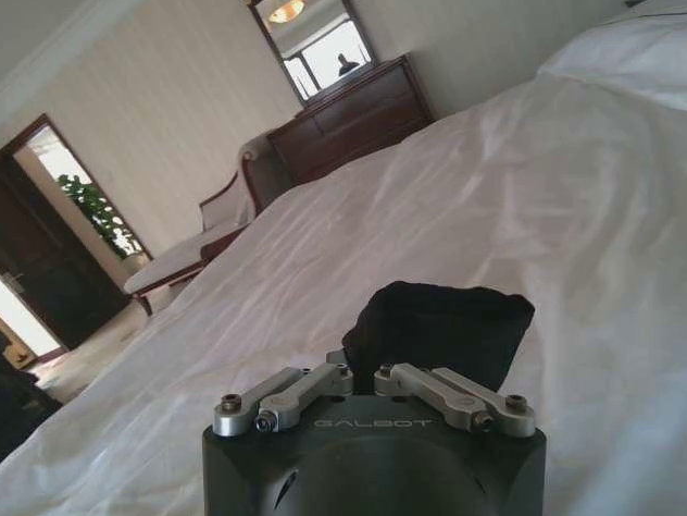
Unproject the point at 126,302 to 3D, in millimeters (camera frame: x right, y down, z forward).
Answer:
(-2603, 531, 5054)

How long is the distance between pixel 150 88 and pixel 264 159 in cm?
138.9

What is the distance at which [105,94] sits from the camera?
3834mm

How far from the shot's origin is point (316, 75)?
339.3cm

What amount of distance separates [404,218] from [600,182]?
33.3 cm

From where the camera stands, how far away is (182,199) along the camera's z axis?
13.699 feet

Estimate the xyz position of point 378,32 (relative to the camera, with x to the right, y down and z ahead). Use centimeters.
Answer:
(26.5, -169.4, 319.8)

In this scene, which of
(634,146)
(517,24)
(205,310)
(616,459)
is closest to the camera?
(616,459)

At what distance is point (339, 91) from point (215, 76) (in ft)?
4.125

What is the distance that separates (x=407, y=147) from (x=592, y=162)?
2.587ft

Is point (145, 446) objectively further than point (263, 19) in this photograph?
No

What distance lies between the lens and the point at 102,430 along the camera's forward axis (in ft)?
2.155

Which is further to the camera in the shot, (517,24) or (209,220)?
(209,220)

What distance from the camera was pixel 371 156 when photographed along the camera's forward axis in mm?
1555

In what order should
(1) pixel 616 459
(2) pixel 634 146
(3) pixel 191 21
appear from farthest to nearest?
(3) pixel 191 21, (2) pixel 634 146, (1) pixel 616 459

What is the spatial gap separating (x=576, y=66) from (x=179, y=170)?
11.935 feet

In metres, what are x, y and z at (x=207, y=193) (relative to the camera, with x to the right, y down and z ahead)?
(-1.313, -0.621, 4.085)

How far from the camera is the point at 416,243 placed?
666 millimetres

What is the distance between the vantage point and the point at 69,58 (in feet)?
12.261

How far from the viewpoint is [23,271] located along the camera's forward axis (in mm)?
4192

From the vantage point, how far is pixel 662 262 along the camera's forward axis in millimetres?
361

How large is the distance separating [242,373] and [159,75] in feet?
12.572

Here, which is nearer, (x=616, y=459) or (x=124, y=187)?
(x=616, y=459)
